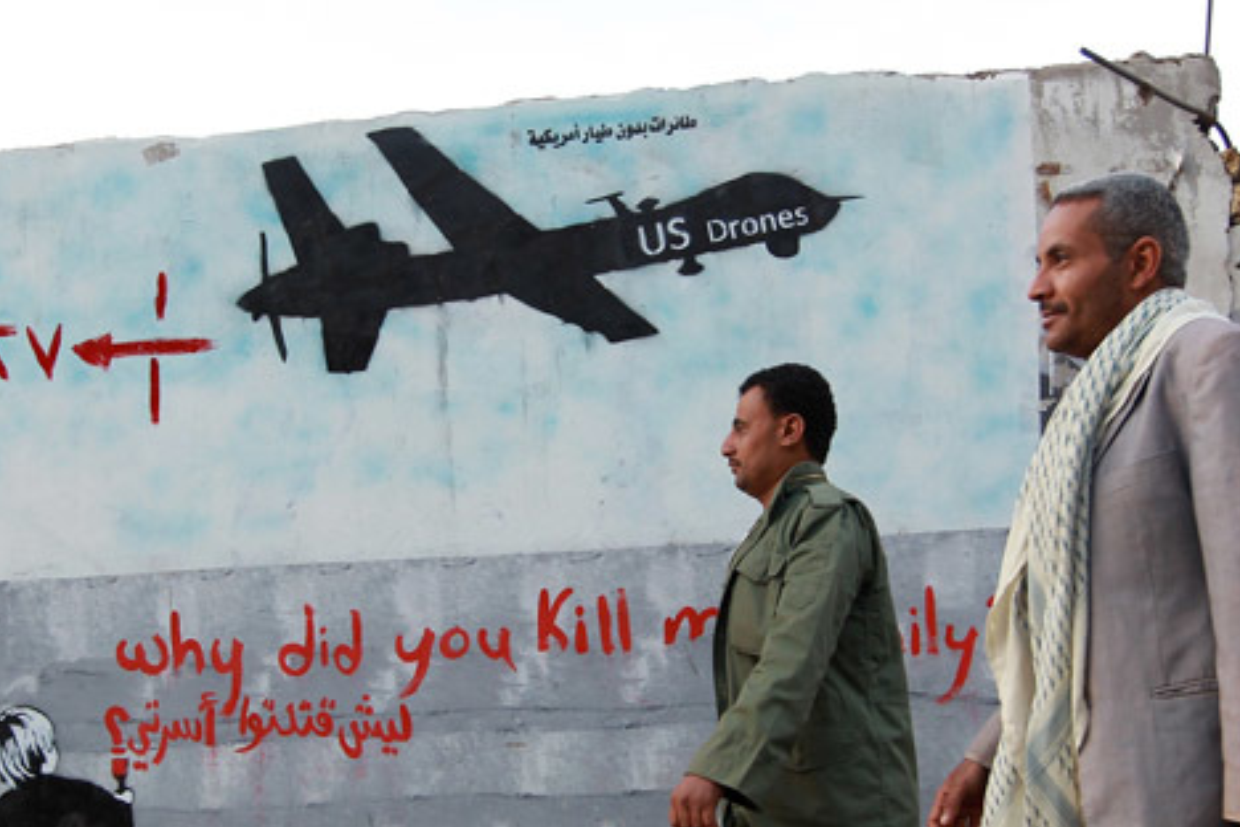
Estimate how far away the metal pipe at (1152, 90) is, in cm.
412.5
